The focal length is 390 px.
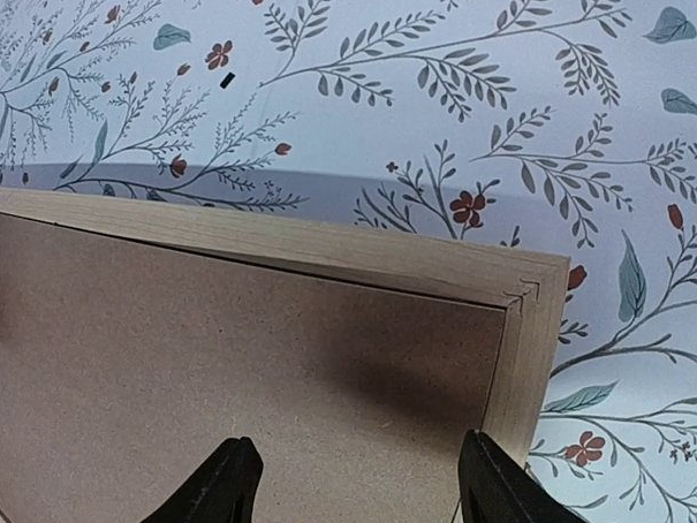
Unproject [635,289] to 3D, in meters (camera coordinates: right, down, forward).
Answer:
(0.106, 0.011, 0.119)

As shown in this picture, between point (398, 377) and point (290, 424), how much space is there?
44 millimetres

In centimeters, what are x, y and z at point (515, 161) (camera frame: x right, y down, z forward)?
(6.2, -3.7, 13.3)

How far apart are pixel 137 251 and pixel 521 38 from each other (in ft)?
0.603

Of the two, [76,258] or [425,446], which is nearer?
[425,446]

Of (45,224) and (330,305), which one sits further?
(45,224)

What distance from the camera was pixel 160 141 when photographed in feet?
0.596

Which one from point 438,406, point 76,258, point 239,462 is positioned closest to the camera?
point 239,462

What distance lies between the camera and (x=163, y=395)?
0.149 metres

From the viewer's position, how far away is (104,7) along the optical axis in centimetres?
20.9

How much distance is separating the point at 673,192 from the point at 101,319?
0.253 meters

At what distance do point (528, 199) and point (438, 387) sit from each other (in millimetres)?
74

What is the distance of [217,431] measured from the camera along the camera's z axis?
0.141 meters

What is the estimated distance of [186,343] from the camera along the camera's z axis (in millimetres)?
145

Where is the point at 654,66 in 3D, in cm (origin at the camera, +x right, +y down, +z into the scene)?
(12.7, -8.0, 11.4)

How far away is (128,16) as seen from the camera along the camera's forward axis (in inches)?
7.81

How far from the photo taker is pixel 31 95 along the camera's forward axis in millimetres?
235

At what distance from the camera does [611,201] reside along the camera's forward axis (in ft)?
0.400

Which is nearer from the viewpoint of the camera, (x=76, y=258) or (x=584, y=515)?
(x=584, y=515)

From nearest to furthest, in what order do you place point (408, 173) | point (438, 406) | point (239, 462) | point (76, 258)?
point (239, 462)
point (438, 406)
point (408, 173)
point (76, 258)

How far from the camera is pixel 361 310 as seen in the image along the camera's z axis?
126mm

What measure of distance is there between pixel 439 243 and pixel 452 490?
0.279ft

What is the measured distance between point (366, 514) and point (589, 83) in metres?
0.185
